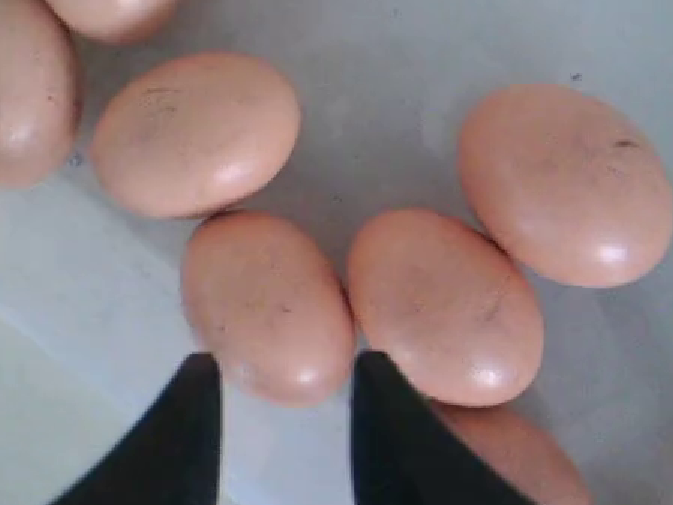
Which object has the greater depth, pixel (462, 294) or pixel (150, 331)?
Answer:
pixel (150, 331)
Estimate, in the real 3D scene, the distance from pixel (462, 294) to pixel (21, 409). I need it in millimeters.
Answer:
approximately 153 millimeters
Taking pixel (222, 101) as the reference, how far behind it is pixel (367, 77) in depth (millimeters)?
Answer:
approximately 37 millimeters
Can you tell how far pixel (21, 409) is from the camera (millimeters)?
Answer:
approximately 245 millimeters
Quick one: depth of pixel (444, 209) (millimeters)?
Answer:
approximately 223 millimeters
